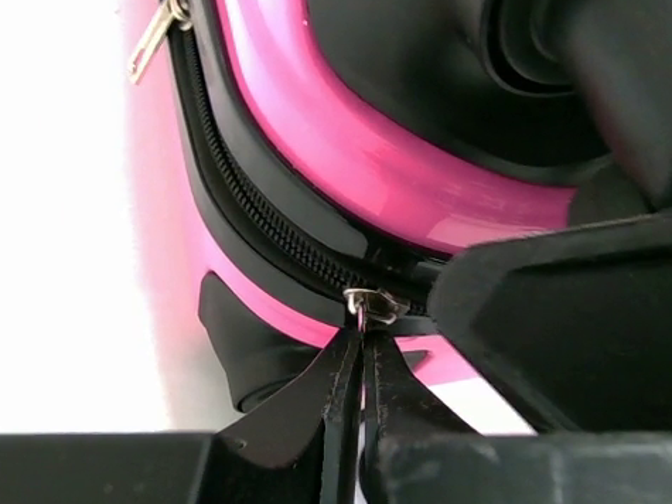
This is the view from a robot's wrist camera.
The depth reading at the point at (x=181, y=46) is 15 centimeters.
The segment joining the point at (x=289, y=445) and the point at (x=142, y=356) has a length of 18 centimeters.
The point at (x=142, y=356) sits 23 centimeters from the camera.
